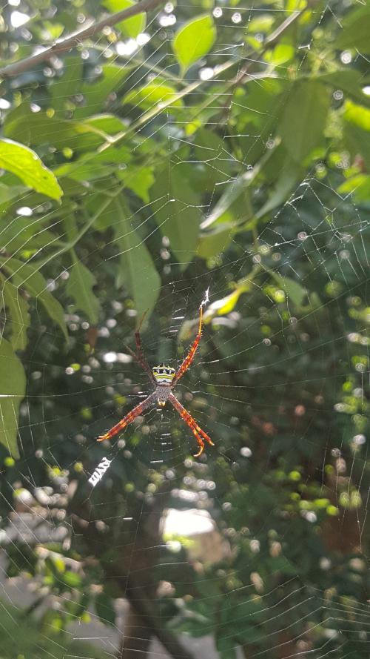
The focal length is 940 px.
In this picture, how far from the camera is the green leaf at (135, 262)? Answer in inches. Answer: 19.7
